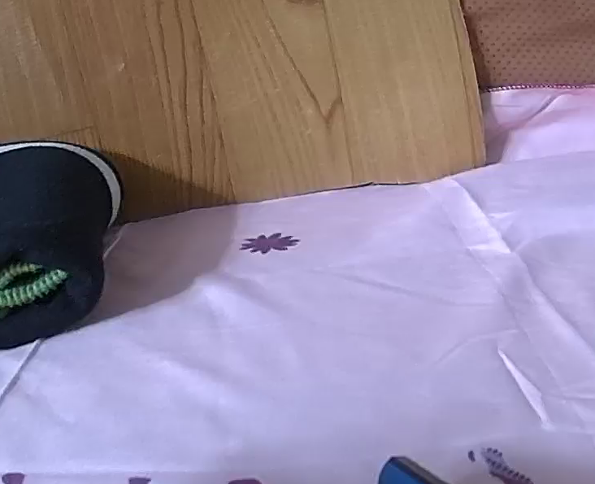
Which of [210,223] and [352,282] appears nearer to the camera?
[352,282]

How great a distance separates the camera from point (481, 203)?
0.33 m

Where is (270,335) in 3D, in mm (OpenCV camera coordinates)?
(-11, 38, 246)

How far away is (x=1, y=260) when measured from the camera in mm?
242

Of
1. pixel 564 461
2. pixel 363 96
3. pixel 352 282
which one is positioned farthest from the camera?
pixel 363 96

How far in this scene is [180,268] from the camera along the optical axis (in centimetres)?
31.5

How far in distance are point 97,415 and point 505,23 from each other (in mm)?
344

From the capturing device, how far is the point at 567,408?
18.2 centimetres

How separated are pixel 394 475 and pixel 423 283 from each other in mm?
161

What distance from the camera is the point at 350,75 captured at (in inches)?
13.90

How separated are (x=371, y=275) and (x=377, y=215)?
0.07 metres

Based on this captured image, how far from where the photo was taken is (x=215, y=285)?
29.2 cm

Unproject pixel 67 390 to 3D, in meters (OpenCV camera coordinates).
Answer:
(-0.090, 0.057, 0.220)

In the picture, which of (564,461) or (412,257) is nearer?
(564,461)

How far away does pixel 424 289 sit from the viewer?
26.1 cm

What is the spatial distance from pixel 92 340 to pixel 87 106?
0.595 feet

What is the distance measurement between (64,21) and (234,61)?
112 millimetres

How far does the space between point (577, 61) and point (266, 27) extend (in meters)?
0.22

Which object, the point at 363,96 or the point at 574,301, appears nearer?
the point at 574,301

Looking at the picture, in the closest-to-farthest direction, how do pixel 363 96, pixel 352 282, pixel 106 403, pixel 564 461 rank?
pixel 564 461 → pixel 106 403 → pixel 352 282 → pixel 363 96

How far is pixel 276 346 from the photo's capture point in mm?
236

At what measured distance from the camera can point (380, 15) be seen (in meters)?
0.34

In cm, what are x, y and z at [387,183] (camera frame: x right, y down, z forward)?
(5.6, -3.7, 37.5)
